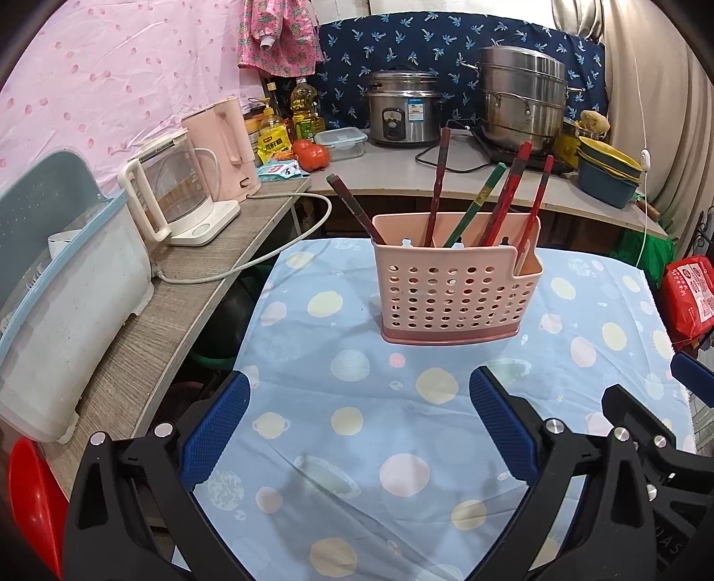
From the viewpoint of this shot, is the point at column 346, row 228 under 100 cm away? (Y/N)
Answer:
Y
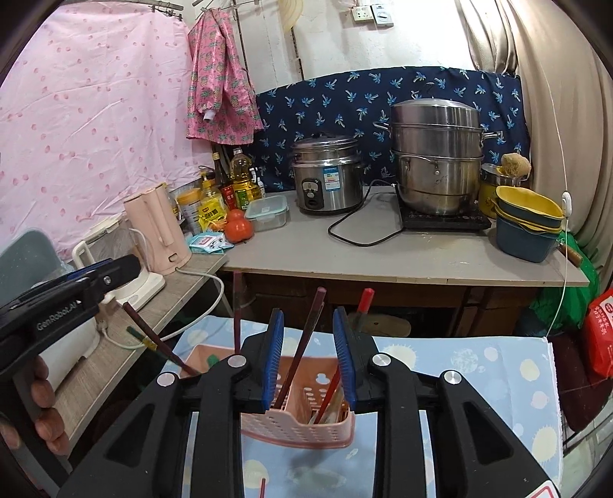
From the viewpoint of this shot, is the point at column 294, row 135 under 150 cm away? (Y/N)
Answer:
Y
